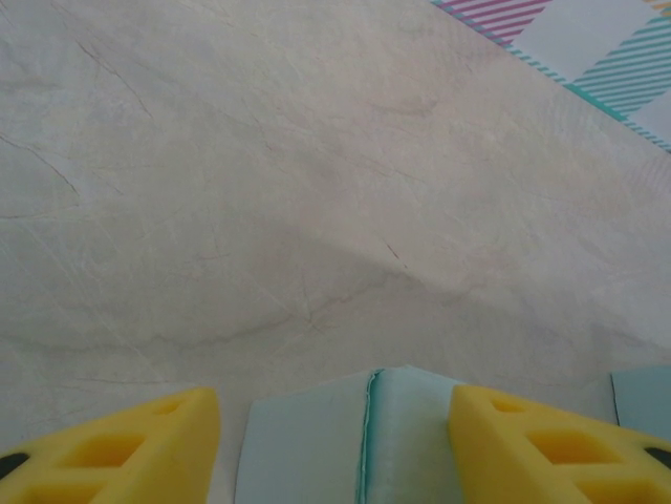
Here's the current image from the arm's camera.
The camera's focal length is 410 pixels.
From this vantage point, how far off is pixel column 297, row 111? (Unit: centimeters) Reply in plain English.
It's roughly 24.8 centimeters from the lens.
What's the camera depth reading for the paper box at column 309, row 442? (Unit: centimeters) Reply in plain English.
That's 11.5 centimeters.
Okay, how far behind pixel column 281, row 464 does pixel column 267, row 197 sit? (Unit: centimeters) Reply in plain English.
Depth difference is 9.0 centimeters.
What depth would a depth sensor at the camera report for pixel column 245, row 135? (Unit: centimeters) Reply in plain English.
That's 22.6 centimeters.
